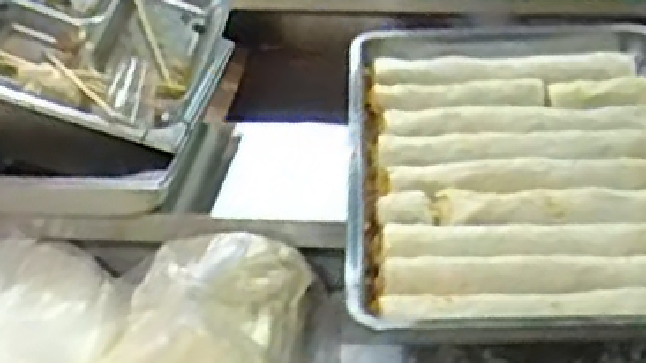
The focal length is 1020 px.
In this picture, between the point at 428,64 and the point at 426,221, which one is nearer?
the point at 426,221

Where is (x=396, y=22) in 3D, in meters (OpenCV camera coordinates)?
(0.194, -0.423, 2.715)

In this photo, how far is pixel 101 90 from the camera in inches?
46.79

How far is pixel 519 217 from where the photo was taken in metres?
1.021

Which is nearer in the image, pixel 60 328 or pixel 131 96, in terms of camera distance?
pixel 60 328

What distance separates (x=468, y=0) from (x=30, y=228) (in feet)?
5.497

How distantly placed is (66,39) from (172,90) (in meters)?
0.142

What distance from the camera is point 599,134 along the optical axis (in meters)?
1.152

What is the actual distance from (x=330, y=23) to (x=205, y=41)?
1.445m

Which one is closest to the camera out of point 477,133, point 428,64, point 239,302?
point 239,302

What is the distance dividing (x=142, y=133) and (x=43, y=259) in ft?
0.567

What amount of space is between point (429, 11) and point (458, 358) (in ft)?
5.724

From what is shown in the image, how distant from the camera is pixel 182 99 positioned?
1.178 metres

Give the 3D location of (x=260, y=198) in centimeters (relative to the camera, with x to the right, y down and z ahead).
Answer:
(-8.1, 2.2, 133.1)

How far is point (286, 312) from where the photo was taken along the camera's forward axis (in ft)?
3.407

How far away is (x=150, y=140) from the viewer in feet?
3.468

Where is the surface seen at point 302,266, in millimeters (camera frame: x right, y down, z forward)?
(-21, 91, 1089)

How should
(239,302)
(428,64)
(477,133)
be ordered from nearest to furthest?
(239,302), (477,133), (428,64)

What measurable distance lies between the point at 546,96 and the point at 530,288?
381 mm

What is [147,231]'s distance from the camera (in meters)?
1.122

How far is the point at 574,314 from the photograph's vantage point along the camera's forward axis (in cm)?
86.6

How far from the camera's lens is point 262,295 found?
1.022 meters

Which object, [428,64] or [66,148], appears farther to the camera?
[428,64]
